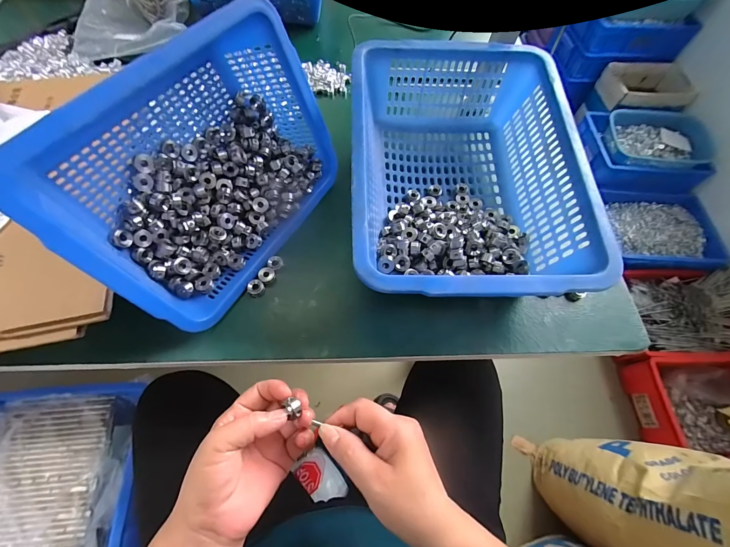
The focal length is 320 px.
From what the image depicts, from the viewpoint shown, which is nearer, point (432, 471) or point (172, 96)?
point (432, 471)

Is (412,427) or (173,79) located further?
(173,79)

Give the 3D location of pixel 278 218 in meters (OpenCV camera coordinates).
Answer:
(-0.117, -0.075, 0.437)

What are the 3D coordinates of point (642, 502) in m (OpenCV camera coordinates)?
(0.567, 0.468, 0.660)

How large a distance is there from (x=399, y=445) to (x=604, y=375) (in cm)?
126.4

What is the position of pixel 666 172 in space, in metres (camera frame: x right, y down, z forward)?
(1.150, -0.384, 1.231)

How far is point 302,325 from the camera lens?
0.394 metres

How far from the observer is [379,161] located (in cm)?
49.1

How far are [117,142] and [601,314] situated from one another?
60.2 centimetres

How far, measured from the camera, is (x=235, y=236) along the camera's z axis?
1.345 ft

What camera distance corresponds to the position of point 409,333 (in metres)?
0.394

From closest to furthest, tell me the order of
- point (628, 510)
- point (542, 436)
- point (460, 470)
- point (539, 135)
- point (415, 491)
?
point (415, 491)
point (539, 135)
point (460, 470)
point (628, 510)
point (542, 436)

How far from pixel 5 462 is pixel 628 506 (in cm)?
123.3

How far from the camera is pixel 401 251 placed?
0.389 metres

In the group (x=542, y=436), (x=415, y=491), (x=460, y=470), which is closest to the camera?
(x=415, y=491)

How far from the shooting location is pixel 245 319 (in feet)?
1.290

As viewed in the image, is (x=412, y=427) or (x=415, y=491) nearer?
(x=415, y=491)

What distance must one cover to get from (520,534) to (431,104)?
45.35 inches

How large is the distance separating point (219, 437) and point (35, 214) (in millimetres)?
215

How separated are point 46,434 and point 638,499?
3.835ft

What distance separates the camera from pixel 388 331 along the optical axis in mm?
396

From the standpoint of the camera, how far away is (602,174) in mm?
1295

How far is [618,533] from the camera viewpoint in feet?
2.291
